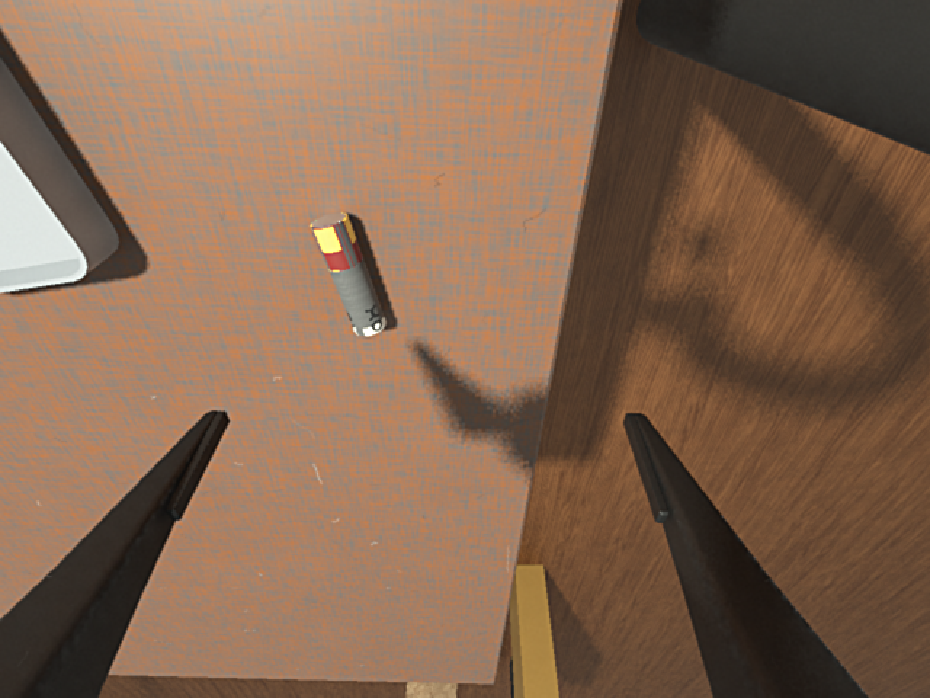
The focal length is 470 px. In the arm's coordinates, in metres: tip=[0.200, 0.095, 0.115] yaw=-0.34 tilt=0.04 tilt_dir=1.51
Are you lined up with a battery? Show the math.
Battery: pixel (349, 272)
Spot straight below the gripper: (443, 256)
Error right in the image: about -0.036 m
Error up in the image: about 0.000 m
Image right, in the arm's axes = (cos(yaw), sin(yaw)) = (cos(-0.34), sin(-0.34)) = (0.943, -0.333)
Image up, in the arm's axes = (-sin(yaw), cos(yaw)) = (0.333, 0.943)
Move = error right * image right + error up * image up = -0.036 * (0.943, -0.333) + 0.000 * (0.333, 0.943) = (-0.034, 0.012) m
New position = tip + move = (0.200, 0.095) + (-0.034, 0.012) = (0.166, 0.107) m
Length of the move = sqrt((-0.034)^2 + 0.012^2) = 0.036 m
Lined up (within 0.02 m)? 0.036 >= 0.02, so no
